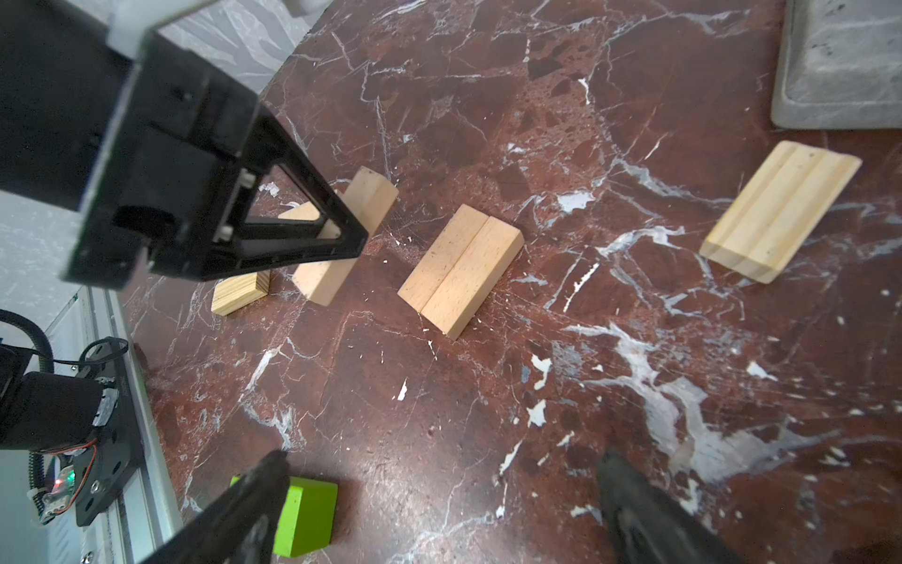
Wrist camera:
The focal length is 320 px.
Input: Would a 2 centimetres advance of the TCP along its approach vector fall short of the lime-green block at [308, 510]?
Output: yes
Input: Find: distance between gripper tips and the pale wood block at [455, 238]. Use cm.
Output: 14.4
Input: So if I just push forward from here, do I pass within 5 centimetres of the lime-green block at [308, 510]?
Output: no
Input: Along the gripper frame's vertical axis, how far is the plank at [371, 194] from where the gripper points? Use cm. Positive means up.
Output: 5.0
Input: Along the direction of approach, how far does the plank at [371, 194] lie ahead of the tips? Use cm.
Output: 11.4
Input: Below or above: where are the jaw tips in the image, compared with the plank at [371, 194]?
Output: below
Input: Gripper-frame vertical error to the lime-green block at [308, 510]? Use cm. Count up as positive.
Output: -9.7
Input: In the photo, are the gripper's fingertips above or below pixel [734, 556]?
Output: above
